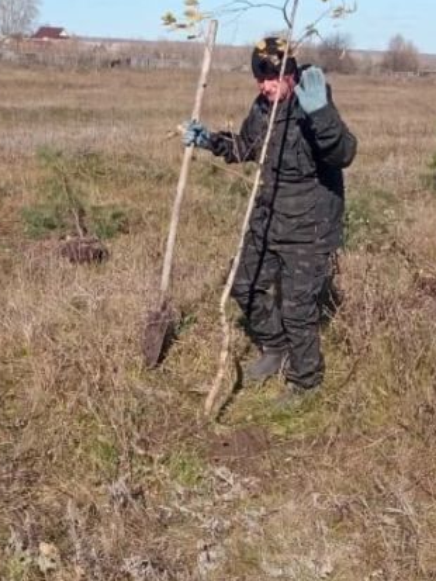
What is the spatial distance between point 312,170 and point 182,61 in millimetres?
61399

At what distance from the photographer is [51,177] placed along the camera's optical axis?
9448 millimetres

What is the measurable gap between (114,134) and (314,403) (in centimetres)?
1173

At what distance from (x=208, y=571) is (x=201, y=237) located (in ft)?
15.5

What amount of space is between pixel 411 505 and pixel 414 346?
47.6 inches

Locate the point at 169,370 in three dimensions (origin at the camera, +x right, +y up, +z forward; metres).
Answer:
(-0.27, -0.43, 4.40)

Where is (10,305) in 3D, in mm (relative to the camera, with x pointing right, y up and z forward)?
(-1205, -89, 4654)

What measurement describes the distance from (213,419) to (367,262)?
2549mm

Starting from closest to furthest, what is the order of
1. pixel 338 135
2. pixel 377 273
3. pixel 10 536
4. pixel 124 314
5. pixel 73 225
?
pixel 10 536
pixel 338 135
pixel 124 314
pixel 377 273
pixel 73 225

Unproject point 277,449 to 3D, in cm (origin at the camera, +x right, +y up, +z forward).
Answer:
(27, -74, 385)

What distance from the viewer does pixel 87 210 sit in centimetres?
804

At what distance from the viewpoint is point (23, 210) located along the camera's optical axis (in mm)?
7907

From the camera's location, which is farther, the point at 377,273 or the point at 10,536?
the point at 377,273

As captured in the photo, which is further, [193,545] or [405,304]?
[405,304]

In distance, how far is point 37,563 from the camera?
2.92 meters

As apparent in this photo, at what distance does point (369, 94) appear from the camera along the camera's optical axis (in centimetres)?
3898

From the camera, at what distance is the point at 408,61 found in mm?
78992

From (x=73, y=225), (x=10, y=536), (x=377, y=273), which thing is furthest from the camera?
(x=73, y=225)

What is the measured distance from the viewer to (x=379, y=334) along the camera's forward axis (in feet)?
14.9

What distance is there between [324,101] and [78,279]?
2.31 m

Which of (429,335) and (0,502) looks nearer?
(0,502)

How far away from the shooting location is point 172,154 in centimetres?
1235

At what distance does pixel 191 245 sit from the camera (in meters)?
7.15
